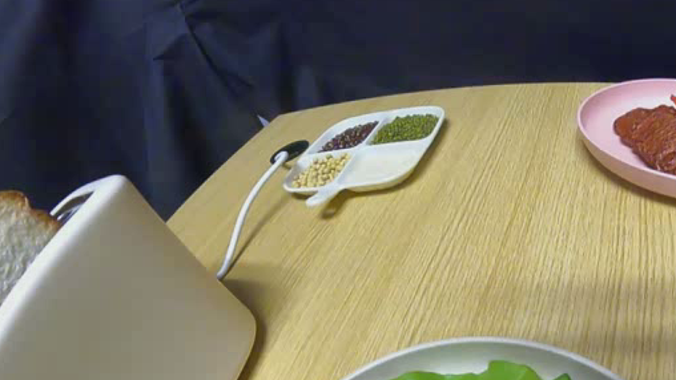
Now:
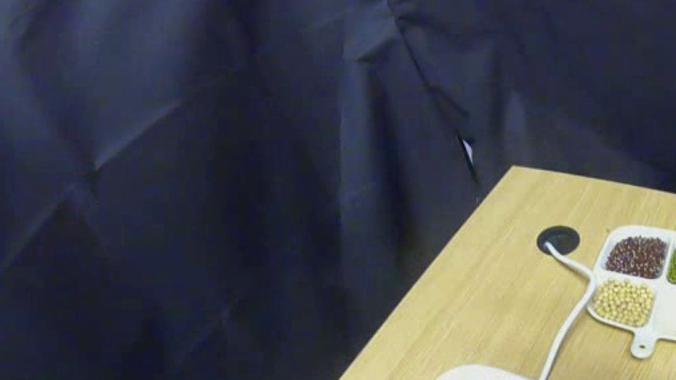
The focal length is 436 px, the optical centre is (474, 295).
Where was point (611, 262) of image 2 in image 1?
[322, 148]
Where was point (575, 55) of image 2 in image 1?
[324, 4]
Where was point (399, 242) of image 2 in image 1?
hidden
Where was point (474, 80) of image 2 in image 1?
[255, 54]
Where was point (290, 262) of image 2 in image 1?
hidden
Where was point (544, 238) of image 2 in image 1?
[278, 153]
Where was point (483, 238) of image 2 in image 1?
[231, 171]
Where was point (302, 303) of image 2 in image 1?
hidden
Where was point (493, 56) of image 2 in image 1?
[268, 29]
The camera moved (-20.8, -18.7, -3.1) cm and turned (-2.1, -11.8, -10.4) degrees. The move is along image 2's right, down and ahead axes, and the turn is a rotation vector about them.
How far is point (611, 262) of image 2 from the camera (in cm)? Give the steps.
In image 1: (322, 148)
Lens distortion: too large to triangulate
Depth by eye ≈ 50.9 cm
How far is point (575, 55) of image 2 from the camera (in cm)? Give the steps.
In image 1: (324, 4)
Lens distortion: too large to triangulate
Depth by eye ≈ 63.1 cm
